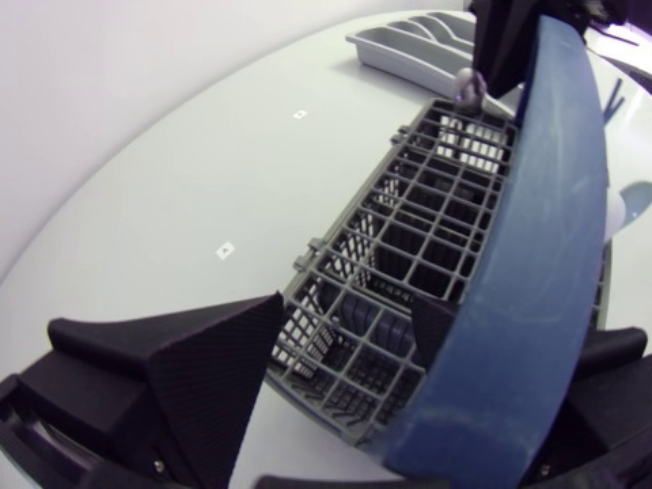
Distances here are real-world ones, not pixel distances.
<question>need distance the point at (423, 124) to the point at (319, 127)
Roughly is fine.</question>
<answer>About 23 centimeters.</answer>
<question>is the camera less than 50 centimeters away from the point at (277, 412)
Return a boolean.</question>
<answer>True</answer>
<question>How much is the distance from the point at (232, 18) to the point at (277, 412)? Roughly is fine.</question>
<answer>About 66 centimeters.</answer>
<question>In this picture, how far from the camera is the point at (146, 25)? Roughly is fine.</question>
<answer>About 37 centimeters.</answer>
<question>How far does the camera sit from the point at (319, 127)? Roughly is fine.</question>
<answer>About 40 centimeters.</answer>
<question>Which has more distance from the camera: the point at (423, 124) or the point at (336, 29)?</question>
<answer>The point at (336, 29).</answer>
